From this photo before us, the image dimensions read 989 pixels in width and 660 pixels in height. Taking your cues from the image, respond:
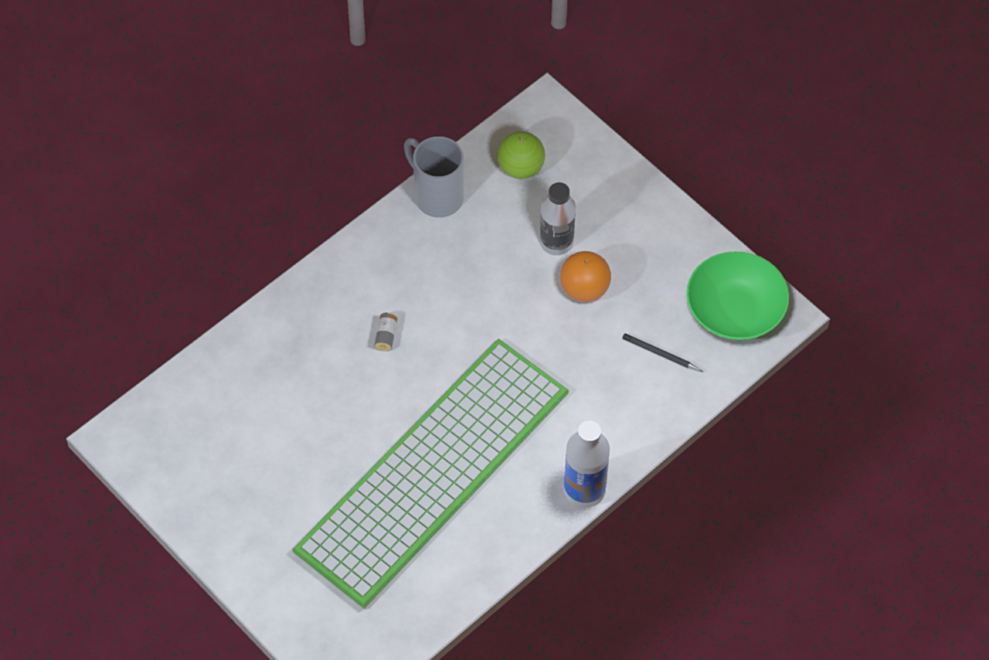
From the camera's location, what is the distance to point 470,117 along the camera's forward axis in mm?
4650

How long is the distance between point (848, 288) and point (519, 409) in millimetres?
1129

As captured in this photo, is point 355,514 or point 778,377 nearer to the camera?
point 355,514

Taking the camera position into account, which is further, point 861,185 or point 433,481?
point 861,185

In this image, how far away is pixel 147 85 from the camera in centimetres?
468.2

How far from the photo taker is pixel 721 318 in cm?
361.9

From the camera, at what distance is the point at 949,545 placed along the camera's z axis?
13.850ft

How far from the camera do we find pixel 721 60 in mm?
4719

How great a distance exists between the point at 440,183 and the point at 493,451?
40.9 cm

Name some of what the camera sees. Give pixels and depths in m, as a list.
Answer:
- battery [385, 331]: 3.579 m

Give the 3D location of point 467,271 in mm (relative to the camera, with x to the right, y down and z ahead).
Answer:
(-39, -85, 3660)

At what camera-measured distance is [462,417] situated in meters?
3.52

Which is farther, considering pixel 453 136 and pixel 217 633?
pixel 453 136

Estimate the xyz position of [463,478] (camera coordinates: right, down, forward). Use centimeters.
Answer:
(-4.3, 20.5, 347.3)

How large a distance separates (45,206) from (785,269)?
1.33m

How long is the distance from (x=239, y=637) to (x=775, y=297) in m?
1.11

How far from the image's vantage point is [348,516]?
3446 mm

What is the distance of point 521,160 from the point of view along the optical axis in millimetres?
3690
